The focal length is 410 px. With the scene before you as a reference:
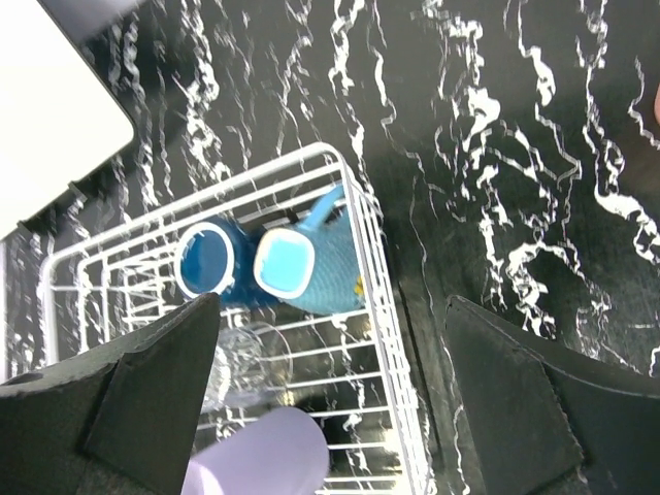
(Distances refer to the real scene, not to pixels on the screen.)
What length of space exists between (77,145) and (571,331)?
25.51 inches

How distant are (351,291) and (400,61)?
0.244 metres

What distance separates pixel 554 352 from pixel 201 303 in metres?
0.102

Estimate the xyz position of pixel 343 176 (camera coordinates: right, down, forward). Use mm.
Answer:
(7, -55, 296)

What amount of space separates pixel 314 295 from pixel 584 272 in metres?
0.217

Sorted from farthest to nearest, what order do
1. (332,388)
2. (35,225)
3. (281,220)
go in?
1. (35,225)
2. (281,220)
3. (332,388)

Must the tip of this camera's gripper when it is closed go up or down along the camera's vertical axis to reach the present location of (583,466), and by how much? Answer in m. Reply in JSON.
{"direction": "down", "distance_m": 0.017}

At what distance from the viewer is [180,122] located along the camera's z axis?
21.64 inches

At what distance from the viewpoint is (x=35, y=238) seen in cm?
69.5

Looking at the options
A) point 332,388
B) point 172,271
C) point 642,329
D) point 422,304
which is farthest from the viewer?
point 172,271

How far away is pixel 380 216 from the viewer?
15.99 inches

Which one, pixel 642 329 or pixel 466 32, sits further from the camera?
pixel 466 32

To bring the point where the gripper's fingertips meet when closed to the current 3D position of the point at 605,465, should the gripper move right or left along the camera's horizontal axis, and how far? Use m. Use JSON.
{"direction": "right", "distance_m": 0.045}

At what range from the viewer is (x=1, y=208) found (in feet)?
2.141

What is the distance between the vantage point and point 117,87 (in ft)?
2.043

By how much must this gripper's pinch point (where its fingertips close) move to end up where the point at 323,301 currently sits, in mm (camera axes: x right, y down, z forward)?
(-7, 20, 171)

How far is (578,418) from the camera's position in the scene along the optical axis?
69 millimetres

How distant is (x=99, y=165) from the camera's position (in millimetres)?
582

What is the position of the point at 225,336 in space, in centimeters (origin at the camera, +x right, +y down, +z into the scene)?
(-10.1, 7.8, 37.3)

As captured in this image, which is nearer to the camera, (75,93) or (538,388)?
(538,388)

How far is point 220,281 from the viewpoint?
1.165ft

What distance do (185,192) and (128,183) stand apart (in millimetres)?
121

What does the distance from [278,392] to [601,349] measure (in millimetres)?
306

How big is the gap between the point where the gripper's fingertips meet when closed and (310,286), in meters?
0.149

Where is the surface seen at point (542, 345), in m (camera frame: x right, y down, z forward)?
(0.049, 0.022, 0.095)

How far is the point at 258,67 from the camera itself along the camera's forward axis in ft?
1.624

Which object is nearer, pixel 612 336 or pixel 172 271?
pixel 612 336
